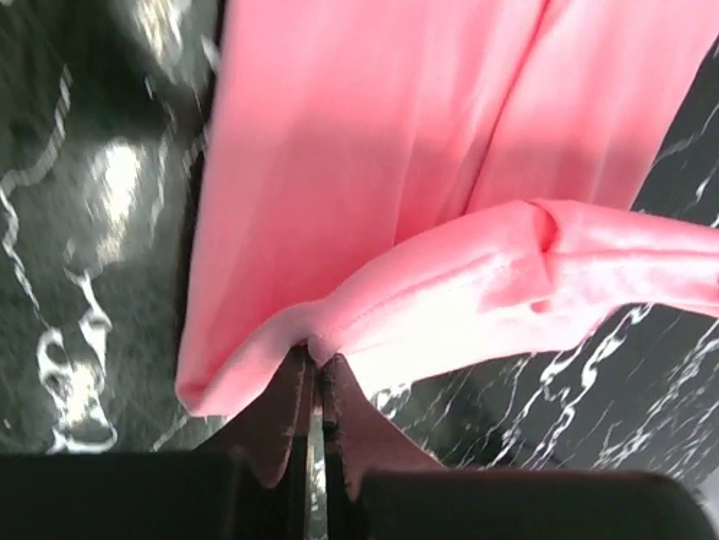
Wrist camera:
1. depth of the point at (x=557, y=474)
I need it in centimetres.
3.4 cm
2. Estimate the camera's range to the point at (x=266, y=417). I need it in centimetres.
9.4 cm
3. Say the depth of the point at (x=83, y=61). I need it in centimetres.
15.6 cm
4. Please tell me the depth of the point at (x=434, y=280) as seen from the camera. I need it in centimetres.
15.8 cm
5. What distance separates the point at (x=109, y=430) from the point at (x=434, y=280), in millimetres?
165 mm
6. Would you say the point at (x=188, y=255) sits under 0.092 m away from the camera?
No
